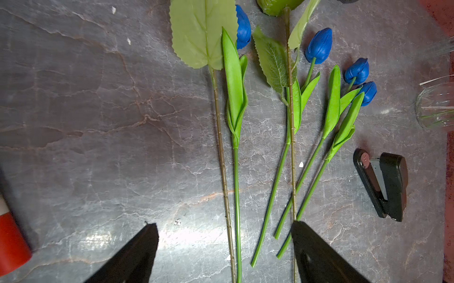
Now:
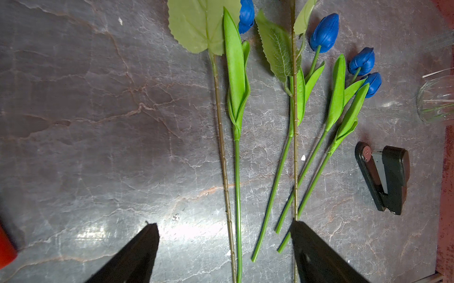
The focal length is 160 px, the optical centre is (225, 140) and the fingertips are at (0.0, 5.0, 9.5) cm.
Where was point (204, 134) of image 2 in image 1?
[205, 142]
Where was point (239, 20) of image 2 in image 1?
[236, 37]
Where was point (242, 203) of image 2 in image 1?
[241, 208]
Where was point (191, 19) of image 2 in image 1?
[193, 39]
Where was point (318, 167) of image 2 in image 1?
[316, 174]
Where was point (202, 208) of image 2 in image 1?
[203, 213]
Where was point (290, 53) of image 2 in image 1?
[286, 66]
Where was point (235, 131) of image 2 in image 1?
[234, 139]
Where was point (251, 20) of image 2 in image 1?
[248, 37]
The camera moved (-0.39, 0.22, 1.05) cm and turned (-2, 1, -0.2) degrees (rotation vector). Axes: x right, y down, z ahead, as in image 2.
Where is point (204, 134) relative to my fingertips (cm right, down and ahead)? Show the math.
In image 1: (205, 142)
Lens distortion: small
With the camera's turn undone = (205, 142) rotated by (2, -1, 0.2) degrees = (202, 136)
Disparity in x = 202 - 204 = -2 px, too small to triangulate
Depth ≈ 17.6 cm
Right of the camera = (x - centre x) * depth / focal length = (204 - 225) * 17.6 / 160 = -2.3 cm
Down from the camera = (y - centre y) * depth / focal length = (134 - 140) * 17.6 / 160 = -0.7 cm
Offset = (right, down, depth) - fingertips = (-2.3, -0.7, 17.6) - (0.0, 5.0, 9.5) = (-2.3, -5.7, 8.1) cm
Would closing now pinch that exact spot? no
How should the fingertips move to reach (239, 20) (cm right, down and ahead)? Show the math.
In image 1: (236, 37)
Lens distortion: small
With the camera's turn undone = (236, 37) rotated by (2, -1, 0.2) degrees = (234, 29)
Disparity in y = 29 - 20 = 9 px, too small to triangulate
Depth ≈ 16.1 cm
Right of the camera ≈ 1.4 cm
Down from the camera ≈ -11.4 cm
Offset = (right, down, depth) - fingertips = (1.4, -11.4, 16.1) - (0.0, 5.0, 9.5) = (1.4, -16.4, 6.6) cm
Would closing now pinch that exact spot? no
